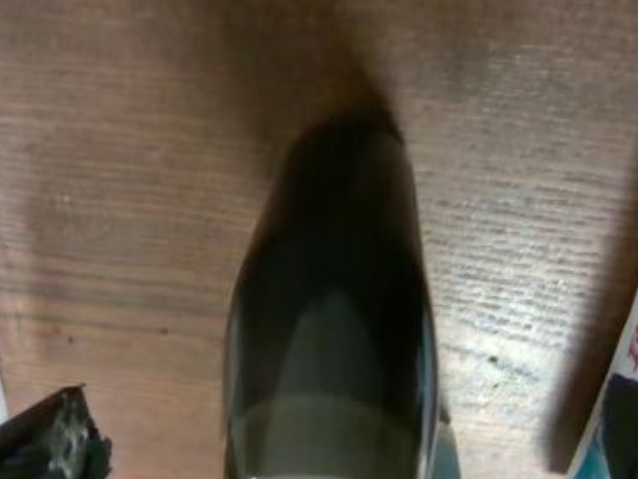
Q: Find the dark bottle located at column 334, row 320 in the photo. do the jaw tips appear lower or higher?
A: The jaw tips are lower in the photo.
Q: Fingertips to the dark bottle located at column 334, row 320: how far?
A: The dark bottle located at column 334, row 320 is 2.4 centimetres away.
